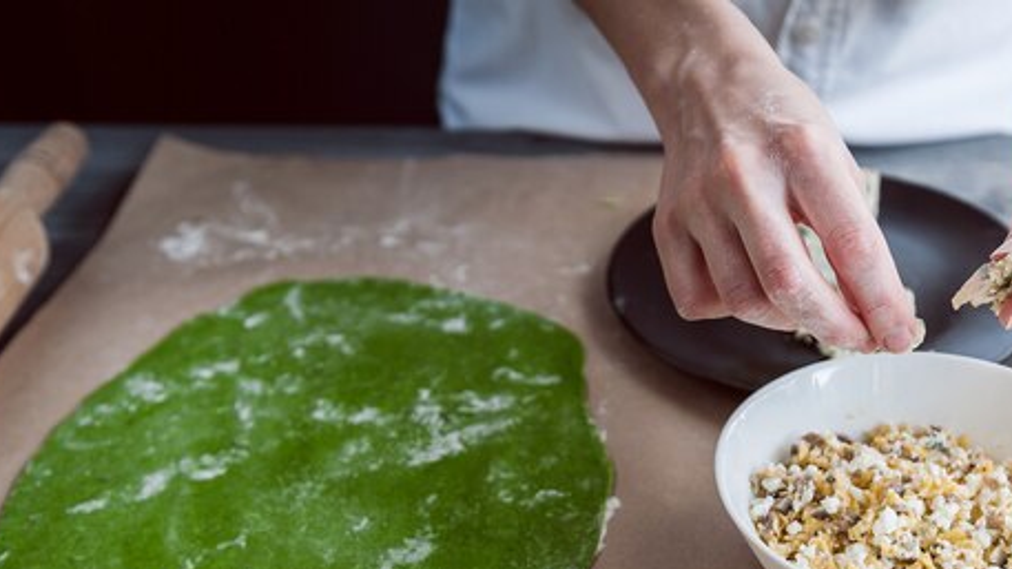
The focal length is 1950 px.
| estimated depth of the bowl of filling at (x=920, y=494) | 77.6 centimetres. |
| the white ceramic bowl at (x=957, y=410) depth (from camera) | 82.5 centimetres. |
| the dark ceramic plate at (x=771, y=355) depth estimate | 89.0 centimetres. |
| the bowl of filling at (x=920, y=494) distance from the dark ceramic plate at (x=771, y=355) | 14.0 centimetres. |
